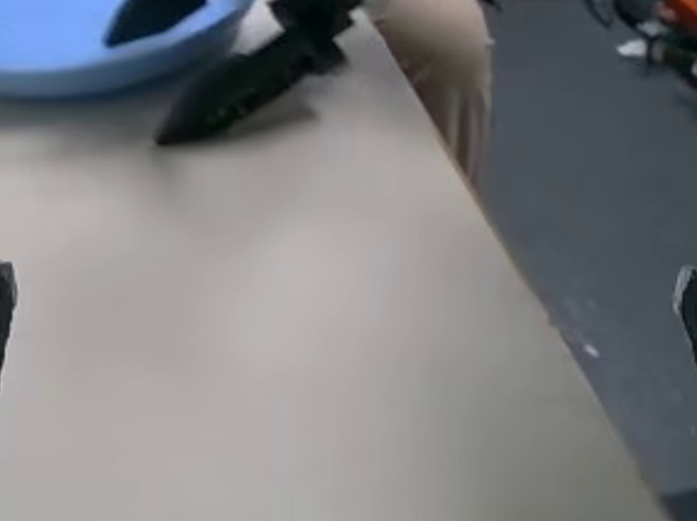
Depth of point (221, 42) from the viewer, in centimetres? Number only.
45.2
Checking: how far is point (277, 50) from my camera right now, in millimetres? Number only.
402
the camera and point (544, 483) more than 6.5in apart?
yes
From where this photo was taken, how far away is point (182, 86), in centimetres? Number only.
43.0
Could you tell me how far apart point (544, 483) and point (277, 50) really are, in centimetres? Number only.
21.5
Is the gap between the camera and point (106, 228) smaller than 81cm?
yes
